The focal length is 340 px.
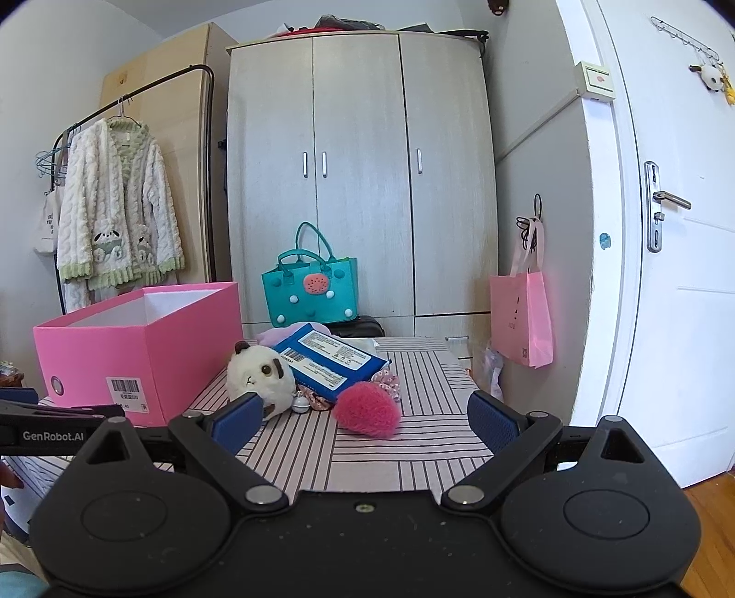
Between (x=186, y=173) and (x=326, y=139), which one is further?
(x=186, y=173)

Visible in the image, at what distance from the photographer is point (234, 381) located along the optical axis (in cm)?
29.9

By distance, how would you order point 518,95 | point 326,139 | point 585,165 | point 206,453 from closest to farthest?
point 206,453 < point 585,165 < point 518,95 < point 326,139

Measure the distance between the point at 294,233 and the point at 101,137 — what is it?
853 mm

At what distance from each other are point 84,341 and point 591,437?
39.7 centimetres

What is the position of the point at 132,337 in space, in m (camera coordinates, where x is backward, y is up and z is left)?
(-0.268, -0.016, 0.217)

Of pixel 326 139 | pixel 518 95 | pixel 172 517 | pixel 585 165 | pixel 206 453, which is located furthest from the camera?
pixel 326 139

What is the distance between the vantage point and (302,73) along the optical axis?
107.2 cm

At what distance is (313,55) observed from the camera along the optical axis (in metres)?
1.052

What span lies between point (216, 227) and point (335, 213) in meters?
0.594

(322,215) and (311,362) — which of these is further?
(322,215)

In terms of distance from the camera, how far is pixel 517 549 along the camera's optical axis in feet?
0.129

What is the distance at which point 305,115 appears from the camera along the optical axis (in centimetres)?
111.8

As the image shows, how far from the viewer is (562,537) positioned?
3.9cm

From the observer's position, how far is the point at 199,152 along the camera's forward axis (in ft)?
4.044

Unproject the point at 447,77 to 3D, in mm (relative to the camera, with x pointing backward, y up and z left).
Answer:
(-1085, 962, -331)

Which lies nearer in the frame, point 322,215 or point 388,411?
point 388,411

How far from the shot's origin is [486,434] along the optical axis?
0.109m

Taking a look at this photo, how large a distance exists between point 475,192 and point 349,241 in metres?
0.520

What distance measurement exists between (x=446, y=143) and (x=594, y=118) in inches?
26.73

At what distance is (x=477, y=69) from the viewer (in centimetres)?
107.5

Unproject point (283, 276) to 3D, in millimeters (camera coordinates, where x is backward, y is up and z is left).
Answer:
(-1072, 138, 257)

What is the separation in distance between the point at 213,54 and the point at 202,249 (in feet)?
3.266
